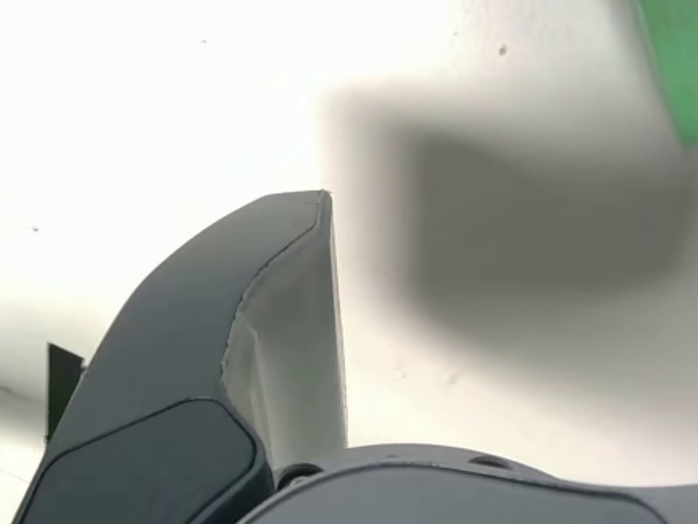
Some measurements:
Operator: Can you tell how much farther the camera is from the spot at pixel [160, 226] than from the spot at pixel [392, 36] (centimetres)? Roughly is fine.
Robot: 6
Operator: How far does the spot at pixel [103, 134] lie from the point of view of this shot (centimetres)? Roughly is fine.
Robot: 23
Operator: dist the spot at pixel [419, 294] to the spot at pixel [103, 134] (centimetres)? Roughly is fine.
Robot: 13
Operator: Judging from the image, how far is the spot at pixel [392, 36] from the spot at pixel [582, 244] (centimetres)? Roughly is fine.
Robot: 9
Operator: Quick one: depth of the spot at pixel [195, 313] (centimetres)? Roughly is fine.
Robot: 9
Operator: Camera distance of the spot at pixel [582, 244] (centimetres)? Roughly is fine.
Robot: 21
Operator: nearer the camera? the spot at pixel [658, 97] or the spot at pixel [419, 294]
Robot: spot at pixel [658, 97]
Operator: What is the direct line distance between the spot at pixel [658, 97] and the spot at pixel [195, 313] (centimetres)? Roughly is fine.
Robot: 15
